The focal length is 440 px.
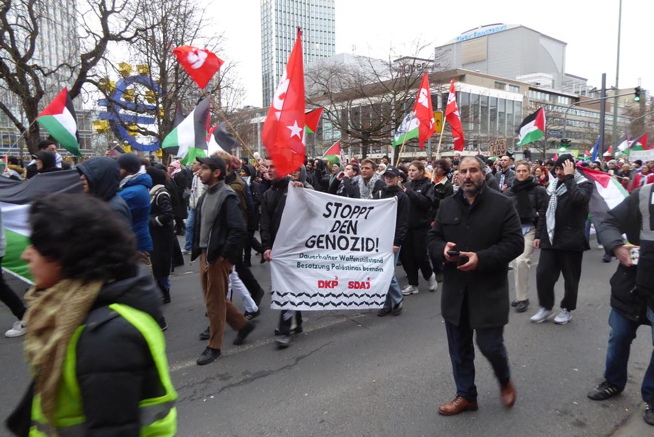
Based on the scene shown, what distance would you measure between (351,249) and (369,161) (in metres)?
1.59

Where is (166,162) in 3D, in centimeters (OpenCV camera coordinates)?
(-750, -261, 2078)

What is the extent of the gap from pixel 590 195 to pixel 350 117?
2408cm

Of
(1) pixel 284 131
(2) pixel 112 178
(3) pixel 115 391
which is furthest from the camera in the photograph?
(1) pixel 284 131

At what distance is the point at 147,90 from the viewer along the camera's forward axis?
2027 centimetres

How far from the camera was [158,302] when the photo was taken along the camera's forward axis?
4.75 feet

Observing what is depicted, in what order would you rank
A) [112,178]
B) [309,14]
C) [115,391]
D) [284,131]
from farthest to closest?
[309,14] → [284,131] → [112,178] → [115,391]

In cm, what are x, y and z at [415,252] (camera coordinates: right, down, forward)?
(124, 48, 627)

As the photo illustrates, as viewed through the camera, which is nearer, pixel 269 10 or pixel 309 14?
pixel 269 10

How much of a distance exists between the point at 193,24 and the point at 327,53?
35890 mm

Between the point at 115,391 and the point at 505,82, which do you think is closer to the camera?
the point at 115,391

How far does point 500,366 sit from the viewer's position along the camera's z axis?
295cm

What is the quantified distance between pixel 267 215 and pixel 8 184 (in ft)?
11.0

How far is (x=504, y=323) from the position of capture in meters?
2.97

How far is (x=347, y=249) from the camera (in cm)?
489

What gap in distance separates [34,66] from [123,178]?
14.1 m

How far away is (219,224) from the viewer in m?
4.08

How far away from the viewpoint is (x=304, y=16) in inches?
1651

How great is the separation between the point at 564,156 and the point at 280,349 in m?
3.70

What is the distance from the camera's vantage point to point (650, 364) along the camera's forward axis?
309 centimetres

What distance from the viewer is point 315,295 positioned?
4.75 metres

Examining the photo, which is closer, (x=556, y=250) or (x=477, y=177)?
(x=477, y=177)

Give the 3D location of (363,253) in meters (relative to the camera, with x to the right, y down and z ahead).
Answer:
(0.41, 0.39, 4.96)
